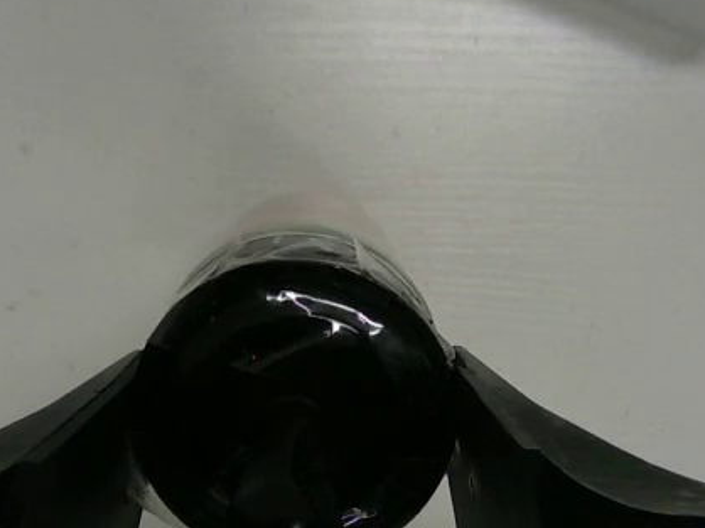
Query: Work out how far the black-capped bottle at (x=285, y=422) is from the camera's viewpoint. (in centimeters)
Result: 11 centimeters.
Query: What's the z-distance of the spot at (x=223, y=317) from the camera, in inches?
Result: 5 inches.
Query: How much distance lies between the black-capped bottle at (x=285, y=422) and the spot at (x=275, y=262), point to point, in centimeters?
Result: 3 centimeters.
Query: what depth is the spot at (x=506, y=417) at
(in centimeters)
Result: 10 centimeters.
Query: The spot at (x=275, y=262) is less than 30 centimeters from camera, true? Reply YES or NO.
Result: YES.
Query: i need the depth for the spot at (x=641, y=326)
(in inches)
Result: 11 inches.
